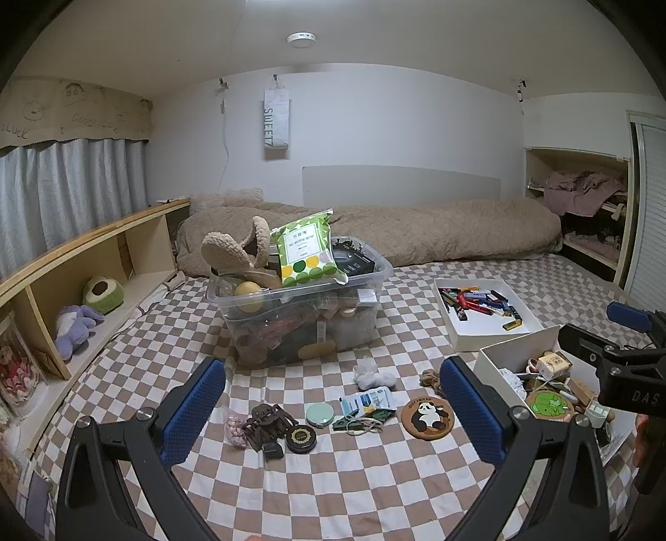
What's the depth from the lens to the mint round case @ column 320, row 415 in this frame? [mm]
That's 405 mm.
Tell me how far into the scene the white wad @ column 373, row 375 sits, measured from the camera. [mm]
The white wad @ column 373, row 375 sits about 456 mm away.
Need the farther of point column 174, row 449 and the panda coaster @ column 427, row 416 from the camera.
The more distant is the panda coaster @ column 427, row 416.
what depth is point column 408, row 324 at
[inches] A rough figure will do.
I'd say 26 in.
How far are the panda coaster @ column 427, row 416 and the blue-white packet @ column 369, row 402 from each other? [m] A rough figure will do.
The distance is about 0.11 m.
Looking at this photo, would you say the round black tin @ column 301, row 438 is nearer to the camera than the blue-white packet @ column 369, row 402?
Yes.
